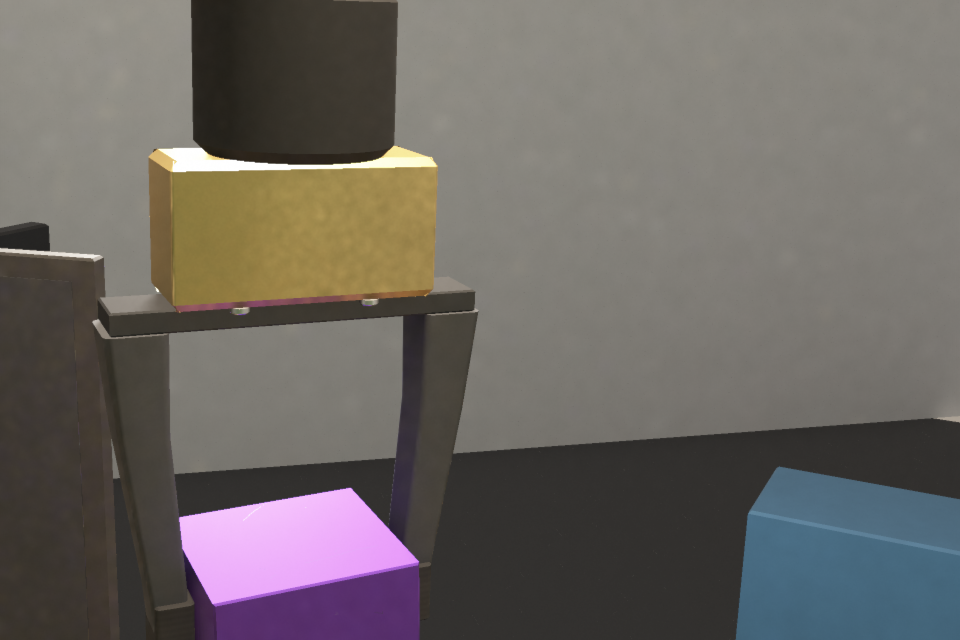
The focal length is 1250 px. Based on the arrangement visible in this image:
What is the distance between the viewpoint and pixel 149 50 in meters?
3.53

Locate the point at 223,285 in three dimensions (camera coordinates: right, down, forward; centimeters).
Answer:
(-6.2, -0.8, 30.2)

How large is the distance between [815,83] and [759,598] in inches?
111.21

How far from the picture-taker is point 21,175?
3.51 metres

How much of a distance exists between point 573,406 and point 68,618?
3.75 m

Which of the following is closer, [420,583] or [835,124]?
[420,583]

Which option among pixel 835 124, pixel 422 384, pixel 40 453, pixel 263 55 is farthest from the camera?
pixel 835 124

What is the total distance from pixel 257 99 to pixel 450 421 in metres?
0.11

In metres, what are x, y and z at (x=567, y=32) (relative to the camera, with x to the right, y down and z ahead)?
(0.271, -0.892, 3.868)

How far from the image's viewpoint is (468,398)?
4085 millimetres

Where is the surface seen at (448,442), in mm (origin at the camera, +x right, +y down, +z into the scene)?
(-9, 34, 347)

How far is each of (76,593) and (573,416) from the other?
3.76m

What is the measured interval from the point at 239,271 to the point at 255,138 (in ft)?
0.11

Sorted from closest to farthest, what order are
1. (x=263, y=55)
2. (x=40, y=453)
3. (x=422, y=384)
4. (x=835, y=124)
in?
(x=263, y=55) < (x=422, y=384) < (x=40, y=453) < (x=835, y=124)

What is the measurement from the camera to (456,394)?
343mm

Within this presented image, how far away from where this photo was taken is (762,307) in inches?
170.10

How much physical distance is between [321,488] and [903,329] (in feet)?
7.20

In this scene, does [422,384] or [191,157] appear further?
[422,384]

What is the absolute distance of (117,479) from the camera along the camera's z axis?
3.80 m

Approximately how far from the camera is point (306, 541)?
1.118 feet

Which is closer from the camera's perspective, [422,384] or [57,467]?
[422,384]

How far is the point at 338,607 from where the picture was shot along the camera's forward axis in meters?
0.32

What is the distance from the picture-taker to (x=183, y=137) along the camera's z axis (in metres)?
3.61
